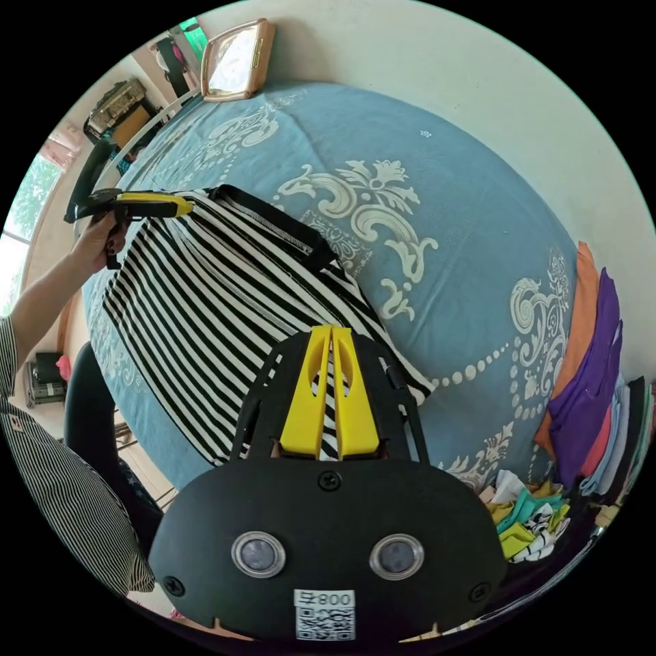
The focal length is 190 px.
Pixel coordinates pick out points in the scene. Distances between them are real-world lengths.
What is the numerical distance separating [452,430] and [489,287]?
0.25 meters

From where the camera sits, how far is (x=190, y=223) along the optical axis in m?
0.29

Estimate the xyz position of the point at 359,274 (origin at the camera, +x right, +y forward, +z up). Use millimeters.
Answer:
(45, 279, 90)

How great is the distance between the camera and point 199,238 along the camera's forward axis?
28.7cm

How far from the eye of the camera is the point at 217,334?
0.28 metres

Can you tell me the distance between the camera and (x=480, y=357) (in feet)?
0.83

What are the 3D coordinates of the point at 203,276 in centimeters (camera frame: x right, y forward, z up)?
(-22.1, 28.6, 10.1)

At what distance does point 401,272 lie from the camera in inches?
10.74

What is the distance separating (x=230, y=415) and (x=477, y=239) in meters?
0.52

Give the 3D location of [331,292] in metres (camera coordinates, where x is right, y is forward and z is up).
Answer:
(0.002, 0.258, 0.056)

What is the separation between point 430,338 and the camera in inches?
10.39

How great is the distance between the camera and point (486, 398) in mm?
248

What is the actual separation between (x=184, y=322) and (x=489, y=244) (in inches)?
22.50

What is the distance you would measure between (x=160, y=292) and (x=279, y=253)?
0.881 feet

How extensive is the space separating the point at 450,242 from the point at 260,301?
32.4cm

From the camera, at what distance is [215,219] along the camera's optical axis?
287mm

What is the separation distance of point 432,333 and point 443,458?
21.1 centimetres

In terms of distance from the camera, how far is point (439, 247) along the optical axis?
10.52 inches
